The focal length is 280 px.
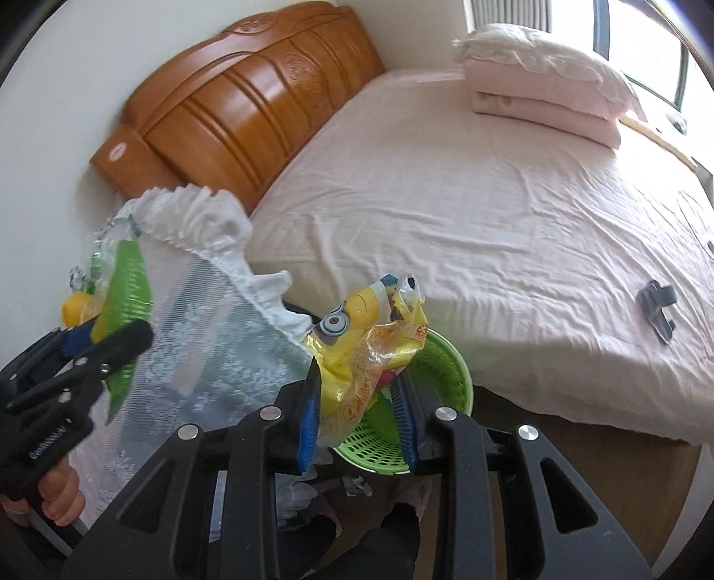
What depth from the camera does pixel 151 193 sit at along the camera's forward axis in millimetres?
438

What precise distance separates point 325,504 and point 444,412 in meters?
1.002

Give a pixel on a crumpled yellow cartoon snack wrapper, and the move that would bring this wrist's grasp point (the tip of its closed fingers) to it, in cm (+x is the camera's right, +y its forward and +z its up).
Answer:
[365,330], offset (0.3, -2.3, 2.2)

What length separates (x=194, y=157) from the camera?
0.599 metres

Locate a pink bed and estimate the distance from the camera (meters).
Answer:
(469, 200), 0.628 meters

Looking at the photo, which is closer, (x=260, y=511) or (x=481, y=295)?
(x=260, y=511)

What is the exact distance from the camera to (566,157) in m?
0.623

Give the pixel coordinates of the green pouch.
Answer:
(126, 289)

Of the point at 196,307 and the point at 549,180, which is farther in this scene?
the point at 549,180

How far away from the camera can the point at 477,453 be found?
6.1cm

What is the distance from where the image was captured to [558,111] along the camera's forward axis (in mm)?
619

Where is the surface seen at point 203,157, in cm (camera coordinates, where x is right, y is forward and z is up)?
(-43.0, 62.1, 38.4)

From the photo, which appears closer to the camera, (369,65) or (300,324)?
(300,324)

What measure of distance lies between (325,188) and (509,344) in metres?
0.639

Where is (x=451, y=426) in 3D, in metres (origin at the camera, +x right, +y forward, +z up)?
(0.029, 0.074, -0.040)

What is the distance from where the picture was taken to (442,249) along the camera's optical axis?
22.80 inches

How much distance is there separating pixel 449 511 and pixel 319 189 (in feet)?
2.710

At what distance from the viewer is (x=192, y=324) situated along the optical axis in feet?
0.935

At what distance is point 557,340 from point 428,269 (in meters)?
0.304

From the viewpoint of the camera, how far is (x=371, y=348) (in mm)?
100

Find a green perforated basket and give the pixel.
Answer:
(438, 369)
